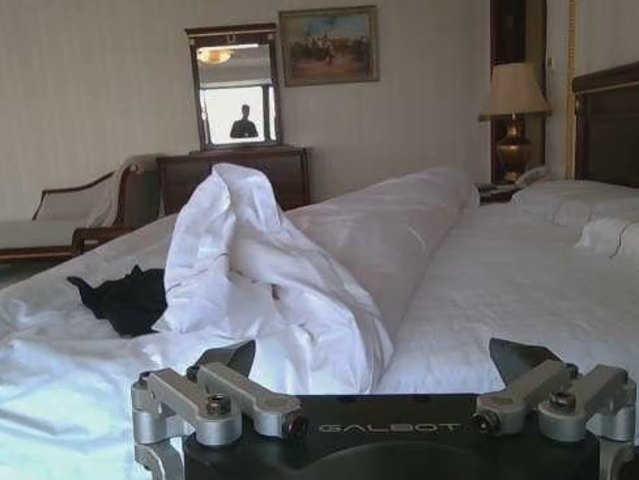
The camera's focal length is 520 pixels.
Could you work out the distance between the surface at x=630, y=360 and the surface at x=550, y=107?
about 8.0 ft

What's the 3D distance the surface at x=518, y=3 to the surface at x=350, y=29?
about 4.3 ft

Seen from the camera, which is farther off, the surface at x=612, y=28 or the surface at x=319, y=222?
the surface at x=612, y=28

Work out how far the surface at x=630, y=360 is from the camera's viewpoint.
about 3.0 ft

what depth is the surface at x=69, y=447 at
about 2.9 ft

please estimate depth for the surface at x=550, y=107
about 9.7 ft

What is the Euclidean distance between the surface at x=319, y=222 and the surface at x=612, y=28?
about 6.3 ft

